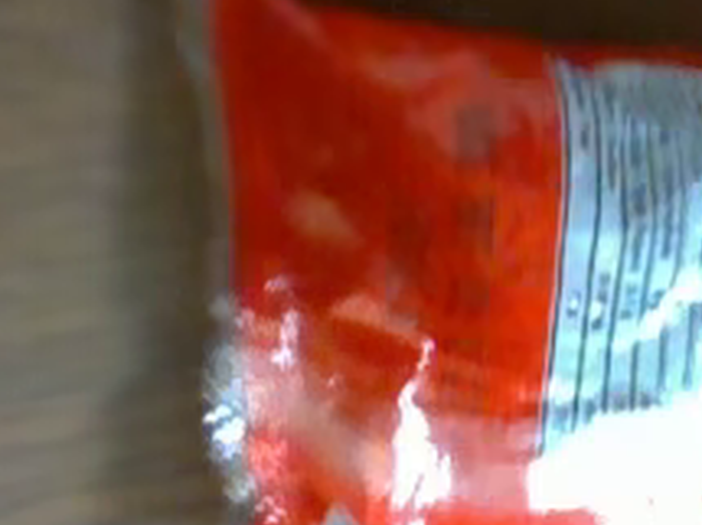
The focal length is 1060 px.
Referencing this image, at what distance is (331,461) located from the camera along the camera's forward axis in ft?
0.376

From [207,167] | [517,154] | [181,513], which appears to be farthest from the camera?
[181,513]

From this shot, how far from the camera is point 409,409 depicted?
10.8 centimetres

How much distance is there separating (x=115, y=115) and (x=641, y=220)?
58 mm

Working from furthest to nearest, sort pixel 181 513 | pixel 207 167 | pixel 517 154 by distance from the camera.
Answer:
pixel 181 513
pixel 207 167
pixel 517 154

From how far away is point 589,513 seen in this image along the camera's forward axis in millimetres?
119

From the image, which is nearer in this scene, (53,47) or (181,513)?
(53,47)

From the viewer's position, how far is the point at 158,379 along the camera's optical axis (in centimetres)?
14.0

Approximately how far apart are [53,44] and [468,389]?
0.183ft

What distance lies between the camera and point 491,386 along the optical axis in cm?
10.5

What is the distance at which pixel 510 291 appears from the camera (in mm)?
100

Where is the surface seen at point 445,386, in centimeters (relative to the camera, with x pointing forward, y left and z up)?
(10.6, -1.0, -1.2)

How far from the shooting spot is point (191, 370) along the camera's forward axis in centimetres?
14.0

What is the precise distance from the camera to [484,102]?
97 mm

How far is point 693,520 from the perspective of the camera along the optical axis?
128 millimetres

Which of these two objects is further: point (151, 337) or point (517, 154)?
point (151, 337)

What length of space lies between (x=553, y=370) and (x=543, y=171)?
2.1 cm

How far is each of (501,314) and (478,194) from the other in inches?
0.49

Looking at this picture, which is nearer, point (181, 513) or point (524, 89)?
point (524, 89)

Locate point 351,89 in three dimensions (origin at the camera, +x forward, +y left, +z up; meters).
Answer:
(0.098, 0.000, 0.016)

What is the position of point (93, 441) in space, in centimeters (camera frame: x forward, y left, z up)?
(14.3, 3.4, -2.4)

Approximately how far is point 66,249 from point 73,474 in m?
0.036
